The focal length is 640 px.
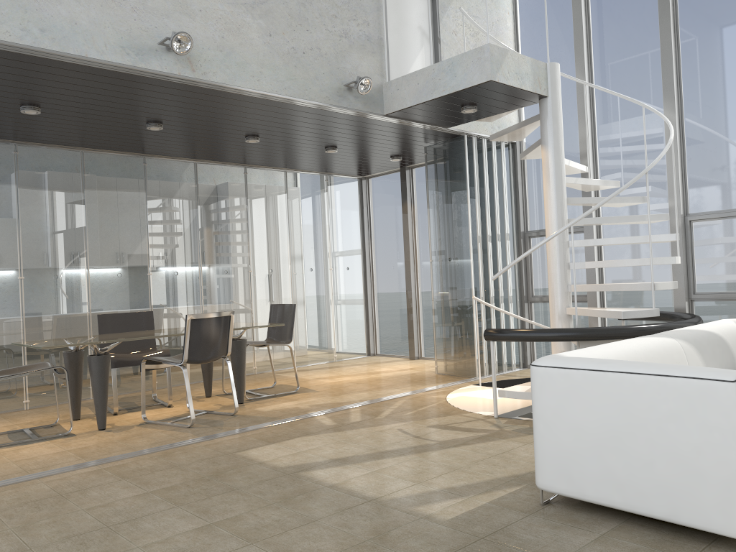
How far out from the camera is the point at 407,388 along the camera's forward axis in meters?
6.57

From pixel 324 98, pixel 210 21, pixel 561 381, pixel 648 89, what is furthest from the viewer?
pixel 648 89

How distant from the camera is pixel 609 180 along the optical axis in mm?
6267

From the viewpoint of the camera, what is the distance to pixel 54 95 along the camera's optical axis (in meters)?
5.01

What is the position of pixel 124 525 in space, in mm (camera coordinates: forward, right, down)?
(3065, -1170, 1201)

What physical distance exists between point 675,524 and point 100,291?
603cm

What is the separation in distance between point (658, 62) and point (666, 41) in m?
0.23

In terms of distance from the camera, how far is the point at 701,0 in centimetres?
609

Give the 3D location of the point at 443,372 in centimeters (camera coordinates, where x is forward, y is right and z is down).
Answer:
(736, 87, 112)

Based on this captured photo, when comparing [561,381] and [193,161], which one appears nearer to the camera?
[561,381]

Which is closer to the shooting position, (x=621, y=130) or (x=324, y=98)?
(x=324, y=98)

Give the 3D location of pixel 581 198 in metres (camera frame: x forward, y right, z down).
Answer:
(5.88, 1.97, -0.72)

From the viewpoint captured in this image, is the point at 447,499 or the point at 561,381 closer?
the point at 561,381

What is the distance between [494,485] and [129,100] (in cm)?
410

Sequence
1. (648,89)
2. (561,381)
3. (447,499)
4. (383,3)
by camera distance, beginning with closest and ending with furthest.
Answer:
(561,381), (447,499), (383,3), (648,89)

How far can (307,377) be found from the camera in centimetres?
768

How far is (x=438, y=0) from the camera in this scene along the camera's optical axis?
21.9ft

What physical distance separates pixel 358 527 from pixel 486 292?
4.62m

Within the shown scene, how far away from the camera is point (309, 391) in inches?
263

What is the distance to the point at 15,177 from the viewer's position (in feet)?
21.0

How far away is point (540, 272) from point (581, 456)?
15.8 feet

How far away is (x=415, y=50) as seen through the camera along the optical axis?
21.3 ft

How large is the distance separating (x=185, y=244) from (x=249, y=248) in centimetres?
86
